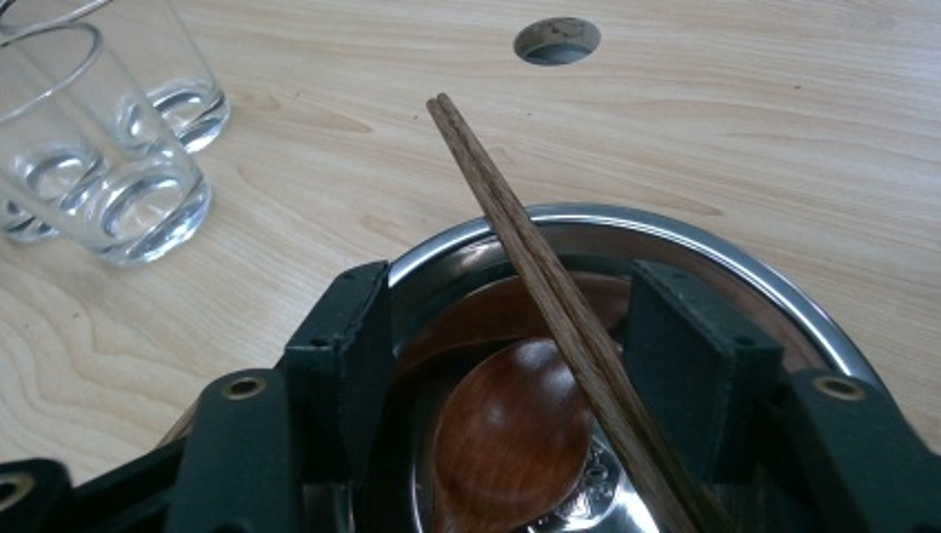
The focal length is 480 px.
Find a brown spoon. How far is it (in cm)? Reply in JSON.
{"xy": [513, 423], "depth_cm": 13.8}
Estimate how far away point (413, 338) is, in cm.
14.6
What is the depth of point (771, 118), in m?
0.217
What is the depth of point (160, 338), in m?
0.204
